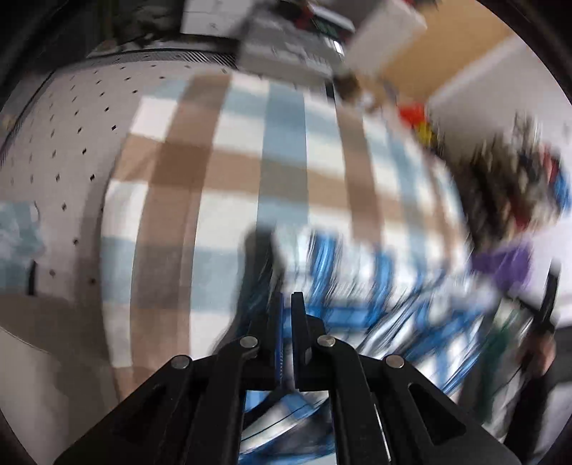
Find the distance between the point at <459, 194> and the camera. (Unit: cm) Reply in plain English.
The point at <459, 194> lies at roughly 109.3 centimeters from the camera.

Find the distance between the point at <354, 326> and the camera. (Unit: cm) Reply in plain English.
The point at <354, 326> lies at roughly 26.2 centimeters from the camera.

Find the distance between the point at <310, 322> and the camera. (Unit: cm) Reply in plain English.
The point at <310, 322> lies at roughly 9.3 centimeters from the camera.

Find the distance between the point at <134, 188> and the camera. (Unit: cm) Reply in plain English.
The point at <134, 188> lies at roughly 21.5 centimeters from the camera.

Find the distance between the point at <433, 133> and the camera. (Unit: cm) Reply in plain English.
The point at <433, 133> lies at roughly 126.1 centimeters from the camera.

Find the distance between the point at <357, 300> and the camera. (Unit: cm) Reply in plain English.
The point at <357, 300> lies at roughly 26.1 centimeters from the camera.

